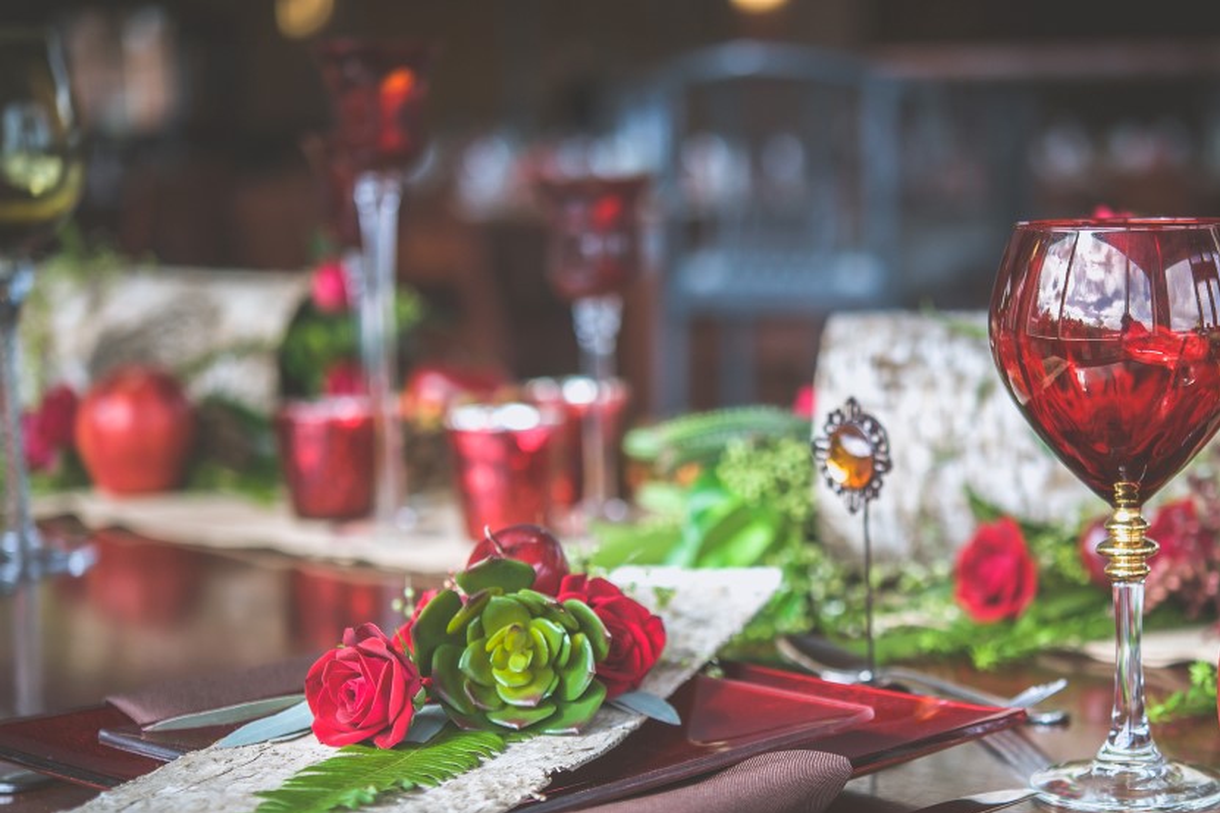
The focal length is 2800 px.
When the blurred glassware in background at x=376, y=197 and the red wine glass at x=1126, y=424 are compared by camera distance, the farther is the blurred glassware in background.
At its longest, the blurred glassware in background at x=376, y=197 measures roughly 28.6 centimetres.
The birch bark placemat at x=423, y=809 is at a depth of 90.8 centimetres.
